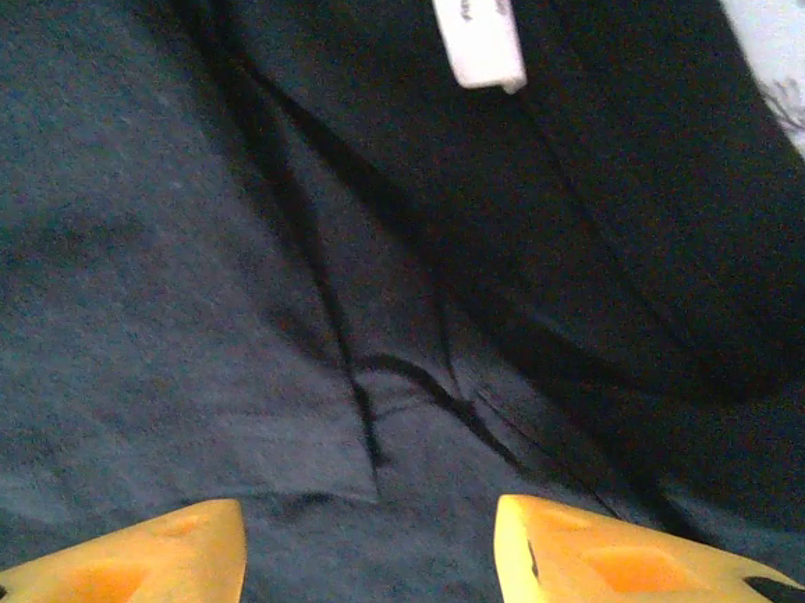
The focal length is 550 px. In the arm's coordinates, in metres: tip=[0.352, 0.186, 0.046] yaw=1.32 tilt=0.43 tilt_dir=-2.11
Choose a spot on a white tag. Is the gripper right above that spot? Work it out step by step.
White tag: pixel (475, 17)
Where the gripper would land: (421, 442)
Offset right in the image ≈ 0.010 m
Offset up in the image ≈ 0.081 m
Image right, in the arm's axes = (cos(yaw), sin(yaw)) = (cos(1.32), sin(1.32)) = (0.248, 0.969)
Image up, in the arm's axes = (-sin(yaw), cos(yaw)) = (-0.969, 0.248)
Move = offset right × image right + offset up × image up = 0.010 × (0.248, 0.969) + 0.081 × (-0.969, 0.248) = (-0.076, 0.030) m
Goal = tip + move = (0.352, 0.186) + (-0.076, 0.030) = (0.276, 0.216) m
Length of the move = √((-0.076)² + 0.030²) = 0.082 m
Lined up (within 0.02 m)? 0.082 ≥ 0.02, so no
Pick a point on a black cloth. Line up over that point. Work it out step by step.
Black cloth: pixel (237, 256)
Where the gripper would land: (421, 442)
Offset right in the image ≈ -0.039 m
Offset up in the image ≈ 0.040 m
Image right, in the arm's axes = (cos(yaw), sin(yaw)) = (cos(1.32), sin(1.32)) = (0.248, 0.969)
Image up, in the arm's axes = (-sin(yaw), cos(yaw)) = (-0.969, 0.248)
Move = offset right × image right + offset up × image up = -0.039 × (0.248, 0.969) + 0.040 × (-0.969, 0.248) = (-0.048, -0.028) m
Goal = tip + move = (0.352, 0.186) + (-0.048, -0.028) = (0.304, 0.158) m
Length of the move = √((-0.048)² + (-0.028)²) = 0.056 m
Lined up before the move (within 0.02 m)? 0.056 ≥ 0.02, so no
